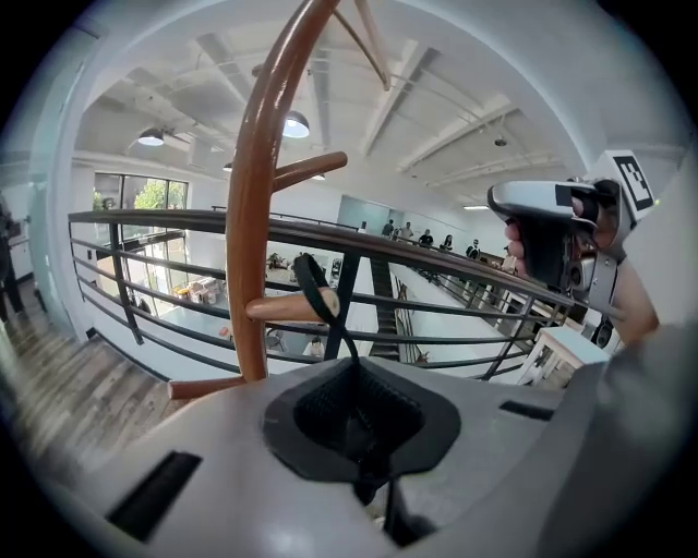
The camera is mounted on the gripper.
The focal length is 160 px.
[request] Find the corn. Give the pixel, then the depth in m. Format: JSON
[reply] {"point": null, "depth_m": null}
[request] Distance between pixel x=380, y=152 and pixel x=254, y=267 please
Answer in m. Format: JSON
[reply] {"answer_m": 5.81}
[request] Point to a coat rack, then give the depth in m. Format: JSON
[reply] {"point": [256, 197], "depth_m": 0.10}
